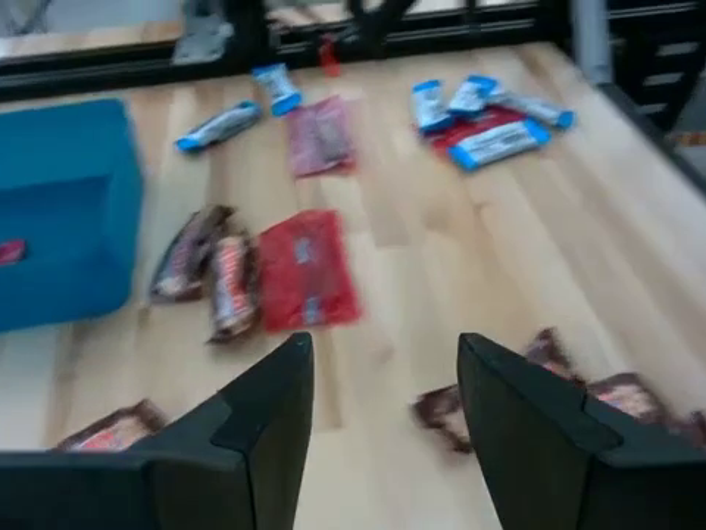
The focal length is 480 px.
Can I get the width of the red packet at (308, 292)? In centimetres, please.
In reality, the red packet at (308, 292) is 6.1 centimetres wide.
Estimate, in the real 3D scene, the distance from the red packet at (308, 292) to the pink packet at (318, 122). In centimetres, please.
The real-world distance between the red packet at (308, 292) and the pink packet at (318, 122) is approximately 21.2 centimetres.
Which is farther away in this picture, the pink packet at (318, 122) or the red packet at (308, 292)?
In this photo, of the pink packet at (318, 122) and the red packet at (308, 292), the more distant one is the pink packet.
